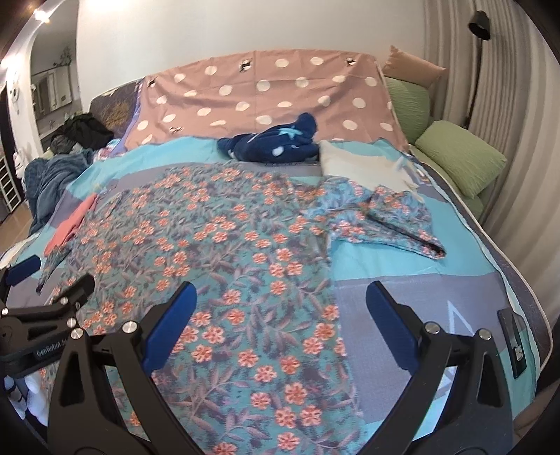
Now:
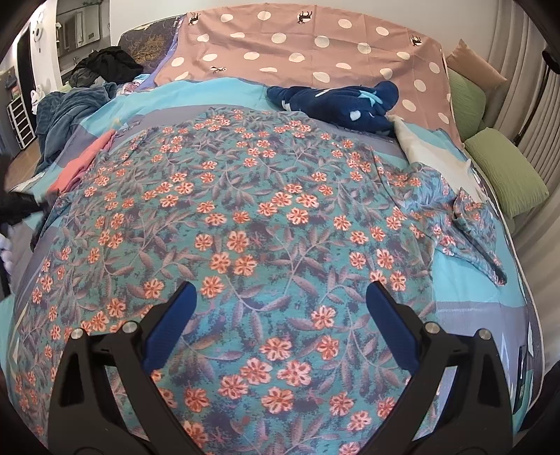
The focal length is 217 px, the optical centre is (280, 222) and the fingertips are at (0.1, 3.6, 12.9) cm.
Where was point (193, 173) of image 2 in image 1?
[154, 220]
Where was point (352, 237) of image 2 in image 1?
[257, 244]
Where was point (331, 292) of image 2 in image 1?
[237, 280]
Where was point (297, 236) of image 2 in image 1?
[217, 249]
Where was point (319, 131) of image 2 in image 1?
[245, 173]
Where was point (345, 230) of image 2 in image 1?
[253, 240]
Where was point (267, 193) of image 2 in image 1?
[201, 225]
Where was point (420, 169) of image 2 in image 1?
[326, 180]
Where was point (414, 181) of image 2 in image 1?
[320, 191]
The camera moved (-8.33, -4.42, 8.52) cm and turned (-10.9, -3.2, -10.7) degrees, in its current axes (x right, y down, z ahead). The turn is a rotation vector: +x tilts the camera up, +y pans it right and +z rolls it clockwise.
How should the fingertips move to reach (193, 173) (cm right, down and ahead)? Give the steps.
In image 1: (154, 220)
Lens distortion: too large to triangulate
Estimated depth ≈ 23.9 cm
Right of the camera ≈ -10.4 cm
Down from the camera ≈ -5.8 cm
From the fingertips = (right, down, depth) − fingertips = (-10.4, -5.8, 23.9) − (0.1, 3.6, 12.9) = (-10.5, -9.4, 11.0) cm
Would closing now pinch that exact spot? no
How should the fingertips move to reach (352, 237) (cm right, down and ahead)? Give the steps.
In image 1: (257, 244)
Lens distortion: small
Corrected for the turn = (257, 244) rotated by (10.9, 3.2, 10.7) degrees = (269, 199)
Parallax in x = 269 − 352 = -83 px
Pixels from centre = 269 − 280 = -11 px
Depth = (focal length × move right − pixels from centre × move ahead) / parallax = (217 × (-8.33) − (-11) × 8.52) / (-83) = (-1807.61 − (-93.72)) / (-83) = -1713.89 / (-83) = 20.6 cm
Right of the camera ≈ 7.2 cm
Down from the camera ≈ 1.5 cm
From the fingertips = (right, down, depth) − fingertips = (7.2, 1.5, 20.6) − (0.1, 3.6, 12.9) = (7.1, -2.1, 7.7) cm
Would closing now pinch that exact spot? no
